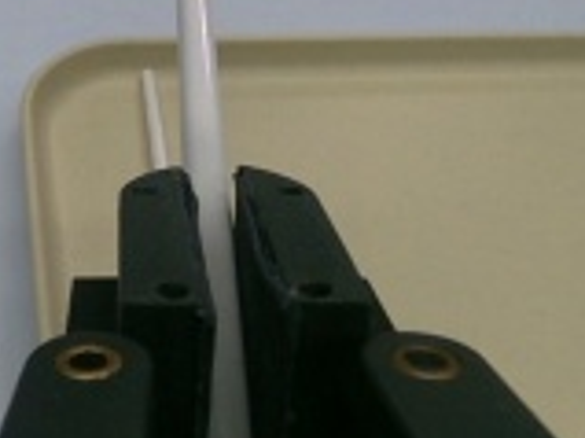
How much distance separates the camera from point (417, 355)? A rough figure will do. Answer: 8 centimetres
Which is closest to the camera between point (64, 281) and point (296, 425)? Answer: point (296, 425)
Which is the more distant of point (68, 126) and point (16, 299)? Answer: point (68, 126)
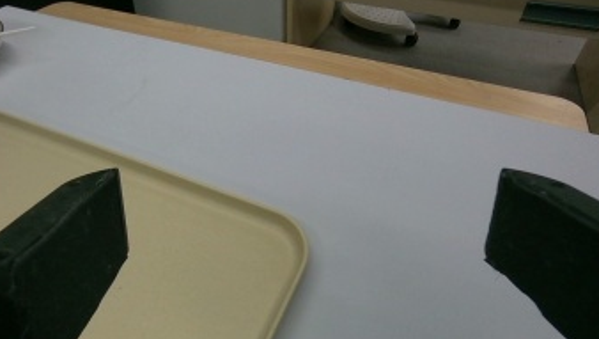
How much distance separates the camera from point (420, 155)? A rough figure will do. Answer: 33 centimetres
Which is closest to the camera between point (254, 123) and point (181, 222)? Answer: point (181, 222)
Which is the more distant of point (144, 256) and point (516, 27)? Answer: point (516, 27)
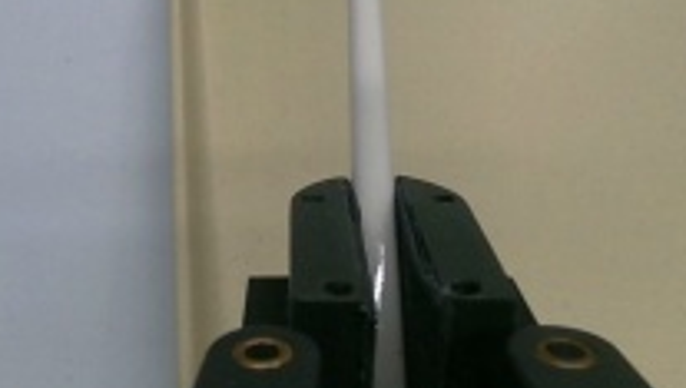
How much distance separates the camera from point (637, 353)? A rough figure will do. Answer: 15 centimetres
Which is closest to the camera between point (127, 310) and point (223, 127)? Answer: point (127, 310)
